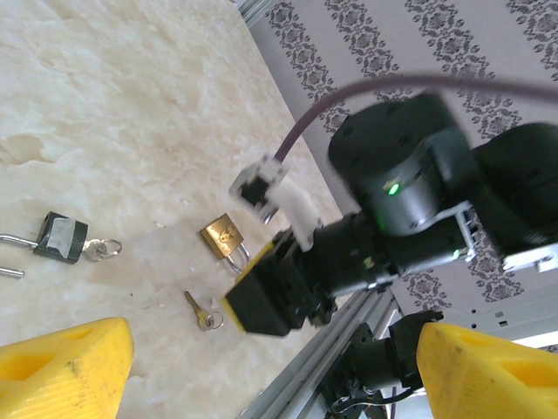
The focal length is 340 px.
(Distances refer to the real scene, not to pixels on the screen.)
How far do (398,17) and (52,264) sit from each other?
0.765 m

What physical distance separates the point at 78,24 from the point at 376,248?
0.391m

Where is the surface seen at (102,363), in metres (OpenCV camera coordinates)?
(-0.040, 0.036, 0.080)

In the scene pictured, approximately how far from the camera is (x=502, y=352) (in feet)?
0.242

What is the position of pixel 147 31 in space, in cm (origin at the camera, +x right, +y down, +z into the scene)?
(-17.4, -25.1, 47.3)

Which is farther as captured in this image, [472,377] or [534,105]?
[534,105]

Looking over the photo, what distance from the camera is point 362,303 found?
634mm

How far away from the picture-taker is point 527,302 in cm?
38.7

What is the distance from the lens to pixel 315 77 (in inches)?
31.83

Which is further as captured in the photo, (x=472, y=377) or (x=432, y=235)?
(x=432, y=235)

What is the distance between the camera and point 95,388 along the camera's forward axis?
0.254 ft

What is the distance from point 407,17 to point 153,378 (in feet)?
2.551

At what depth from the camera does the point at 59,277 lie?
0.245 m

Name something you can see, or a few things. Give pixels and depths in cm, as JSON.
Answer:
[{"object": "dark-grey padlock", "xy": [59, 237], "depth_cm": 24.5}, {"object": "key", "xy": [201, 312], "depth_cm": 33.1}, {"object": "brass padlock", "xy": [221, 236], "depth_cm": 38.2}]

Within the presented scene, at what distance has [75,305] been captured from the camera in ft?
0.805

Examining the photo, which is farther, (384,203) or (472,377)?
(384,203)

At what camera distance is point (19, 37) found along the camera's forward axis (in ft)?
1.007
